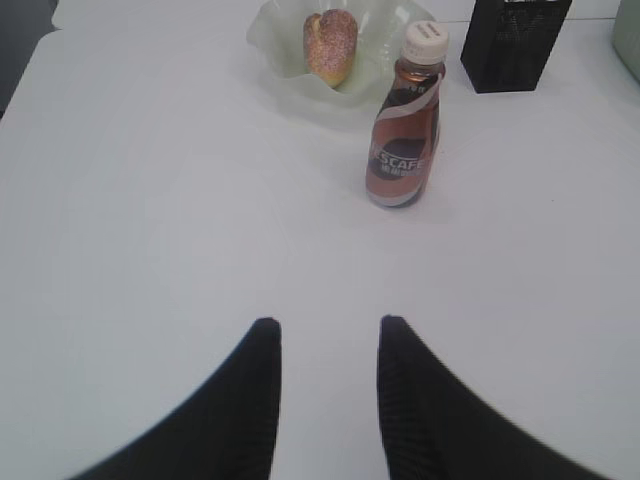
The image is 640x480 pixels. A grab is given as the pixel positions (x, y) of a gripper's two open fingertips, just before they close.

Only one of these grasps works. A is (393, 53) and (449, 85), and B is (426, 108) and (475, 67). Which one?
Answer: A

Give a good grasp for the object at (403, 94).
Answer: [[370, 74], [467, 69]]

